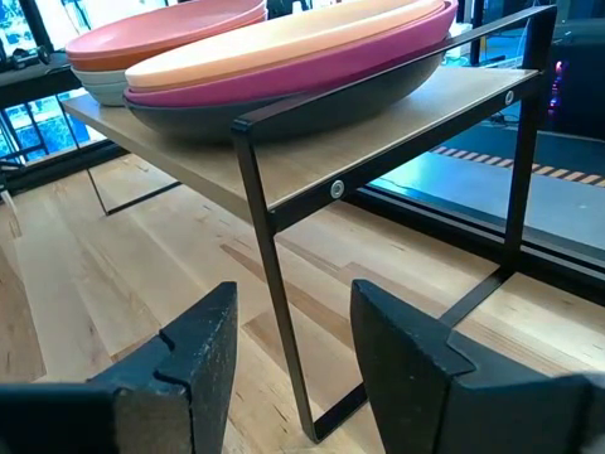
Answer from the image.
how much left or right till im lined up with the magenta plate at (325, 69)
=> 19mm to the right.
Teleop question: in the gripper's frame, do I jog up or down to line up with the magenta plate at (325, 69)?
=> Up.
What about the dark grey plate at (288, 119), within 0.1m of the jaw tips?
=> Yes.
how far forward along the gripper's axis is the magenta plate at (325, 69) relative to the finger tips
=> 91mm.
